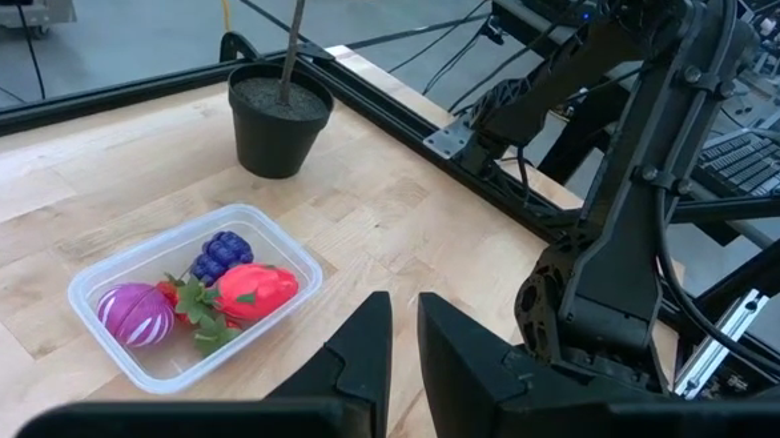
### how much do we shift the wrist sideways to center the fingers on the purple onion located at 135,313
left by 18.0 centimeters

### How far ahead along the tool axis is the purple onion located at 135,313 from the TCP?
17.7 centimeters

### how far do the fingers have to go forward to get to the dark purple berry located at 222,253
25.2 centimeters

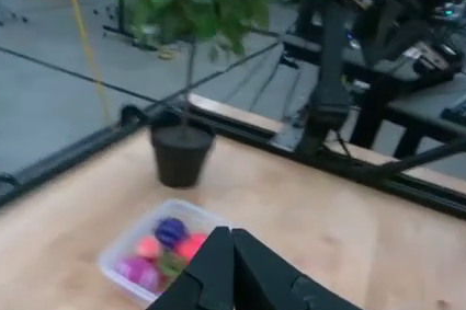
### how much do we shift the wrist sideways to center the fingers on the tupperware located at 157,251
left by 6.9 centimeters

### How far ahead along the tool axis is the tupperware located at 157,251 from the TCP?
31.0 centimeters

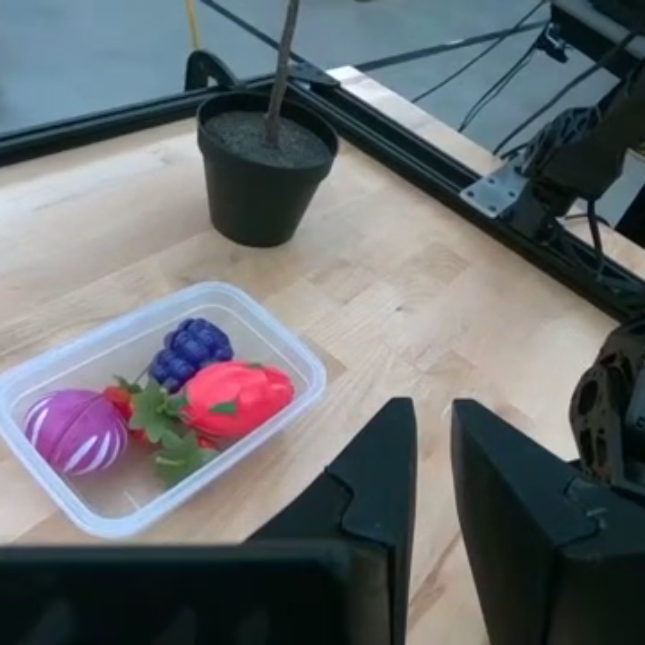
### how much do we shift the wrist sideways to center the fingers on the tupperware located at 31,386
left by 21.2 centimeters

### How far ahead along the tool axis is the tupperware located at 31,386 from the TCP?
19.9 centimeters

